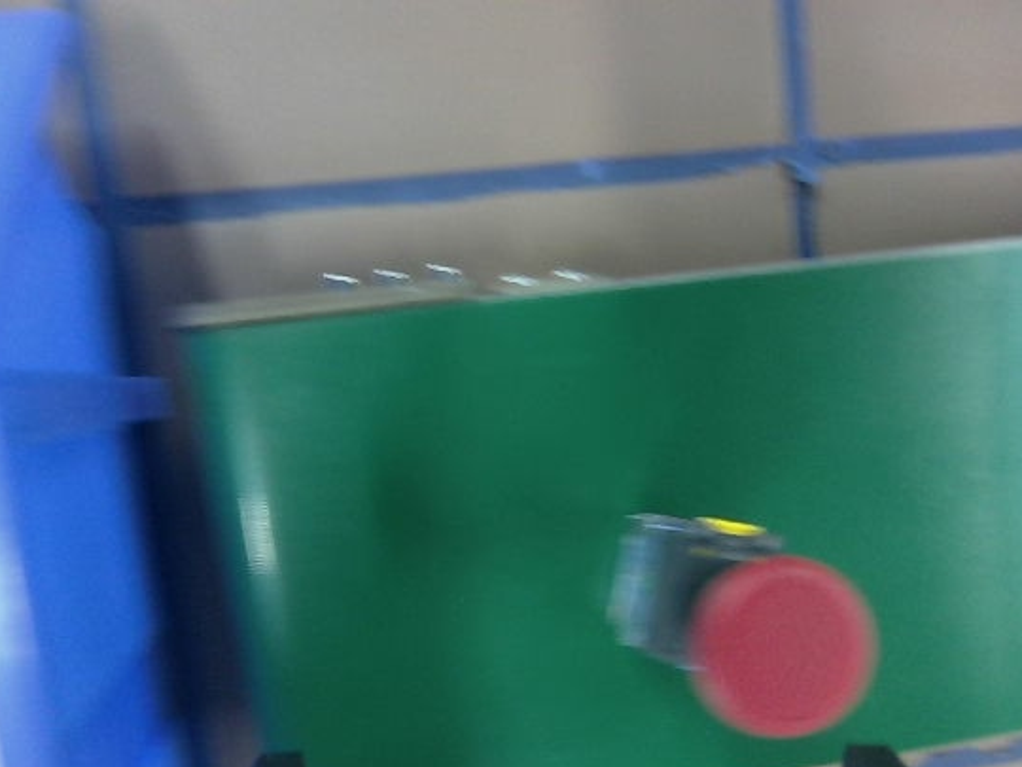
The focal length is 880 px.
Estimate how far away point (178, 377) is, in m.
0.300
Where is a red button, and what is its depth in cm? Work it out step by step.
Pixel: (782, 644)
Endpoints: (782, 555), (782, 735)
Size in the image = 735 - 555 = 180 px
Physical size ~ 4.3 cm
Distance from the camera = focal length * physical size / size in the image = 880 * 4.3 / 180 = 21.0 cm
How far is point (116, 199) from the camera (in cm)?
29.3
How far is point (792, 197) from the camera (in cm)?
32.2
